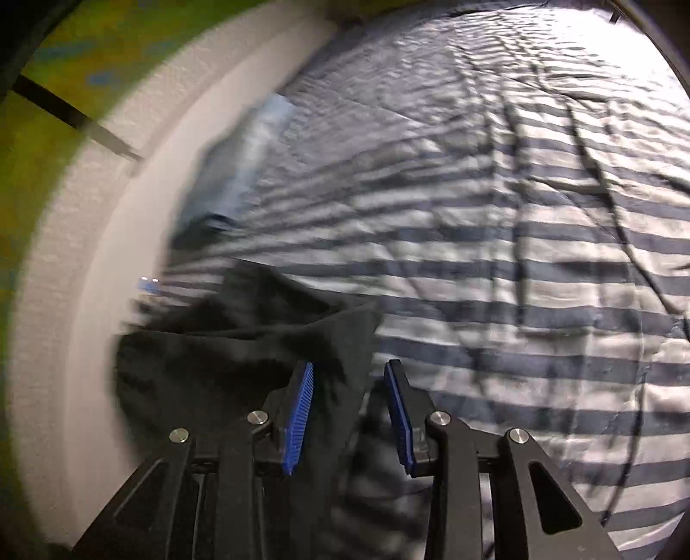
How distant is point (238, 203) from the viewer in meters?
0.31

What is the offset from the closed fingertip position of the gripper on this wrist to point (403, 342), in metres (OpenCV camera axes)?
(0.029, -0.014, 0.004)

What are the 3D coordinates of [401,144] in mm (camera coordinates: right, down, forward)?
(48, -134, 199)

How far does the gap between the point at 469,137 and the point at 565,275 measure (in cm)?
13.1

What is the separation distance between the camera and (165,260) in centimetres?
52.0

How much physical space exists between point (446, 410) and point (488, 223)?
10.3 centimetres

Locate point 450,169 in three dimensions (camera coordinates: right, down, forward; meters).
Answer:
(0.074, -0.090, 0.161)

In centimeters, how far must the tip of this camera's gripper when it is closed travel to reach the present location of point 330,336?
2.0

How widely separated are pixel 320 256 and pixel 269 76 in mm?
1002

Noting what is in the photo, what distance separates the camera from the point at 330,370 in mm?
129

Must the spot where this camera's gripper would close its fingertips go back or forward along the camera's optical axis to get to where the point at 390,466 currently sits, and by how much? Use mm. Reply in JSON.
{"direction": "back", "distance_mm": 22}

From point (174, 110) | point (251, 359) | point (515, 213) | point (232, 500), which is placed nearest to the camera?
point (232, 500)

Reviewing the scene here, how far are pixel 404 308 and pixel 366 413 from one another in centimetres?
5.9

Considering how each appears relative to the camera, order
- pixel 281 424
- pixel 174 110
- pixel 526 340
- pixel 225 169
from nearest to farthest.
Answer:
1. pixel 281 424
2. pixel 526 340
3. pixel 225 169
4. pixel 174 110

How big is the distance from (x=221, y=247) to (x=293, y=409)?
0.30 metres

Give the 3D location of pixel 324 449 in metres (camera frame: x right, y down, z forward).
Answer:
(-0.010, 0.075, 0.117)

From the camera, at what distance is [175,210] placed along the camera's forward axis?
1.891 ft

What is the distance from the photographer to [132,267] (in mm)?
498

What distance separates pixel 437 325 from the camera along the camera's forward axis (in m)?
0.13

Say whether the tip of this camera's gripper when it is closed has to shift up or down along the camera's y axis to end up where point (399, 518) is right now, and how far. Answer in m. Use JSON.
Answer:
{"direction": "down", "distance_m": 0.068}

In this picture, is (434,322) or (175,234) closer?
(434,322)

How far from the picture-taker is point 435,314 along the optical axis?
0.13 meters

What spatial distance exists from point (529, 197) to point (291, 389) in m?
0.16

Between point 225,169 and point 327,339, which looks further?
point 225,169

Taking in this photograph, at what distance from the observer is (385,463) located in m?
0.11

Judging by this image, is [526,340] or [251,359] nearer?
[526,340]

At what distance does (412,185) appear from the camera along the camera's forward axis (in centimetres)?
17.6
